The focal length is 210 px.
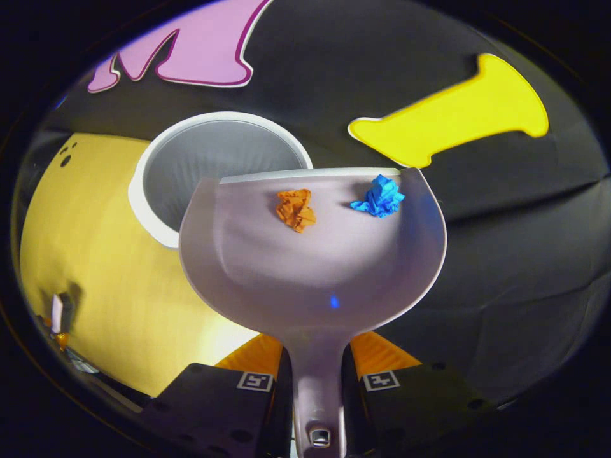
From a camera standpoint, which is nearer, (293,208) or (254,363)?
(254,363)

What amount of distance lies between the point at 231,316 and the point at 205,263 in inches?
2.19

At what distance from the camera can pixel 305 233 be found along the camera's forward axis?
0.17 metres

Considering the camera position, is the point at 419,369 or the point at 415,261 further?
the point at 415,261

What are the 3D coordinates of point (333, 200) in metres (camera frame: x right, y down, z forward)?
(0.024, -0.028, 0.174)

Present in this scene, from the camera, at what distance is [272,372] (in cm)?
7.2

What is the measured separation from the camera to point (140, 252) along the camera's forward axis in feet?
1.07

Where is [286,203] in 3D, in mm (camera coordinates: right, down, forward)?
(-16, -24, 170)

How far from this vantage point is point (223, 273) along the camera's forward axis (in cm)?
15.4

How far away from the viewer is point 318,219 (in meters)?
0.17

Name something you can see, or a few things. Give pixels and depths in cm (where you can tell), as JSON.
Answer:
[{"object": "blue paper ball", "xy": [378, 196]}, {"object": "pale lilac dustpan", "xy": [314, 267], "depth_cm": 16.1}, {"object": "white ribbed garbage bin", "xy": [212, 166]}, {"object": "orange paper ball", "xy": [295, 208], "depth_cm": 16.7}]

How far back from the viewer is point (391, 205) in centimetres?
16.0

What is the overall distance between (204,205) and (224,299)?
9.7 cm

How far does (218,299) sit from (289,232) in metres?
0.08

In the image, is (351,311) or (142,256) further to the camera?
(142,256)

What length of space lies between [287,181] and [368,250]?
0.10m

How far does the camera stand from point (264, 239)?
0.556ft

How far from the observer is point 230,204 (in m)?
0.18
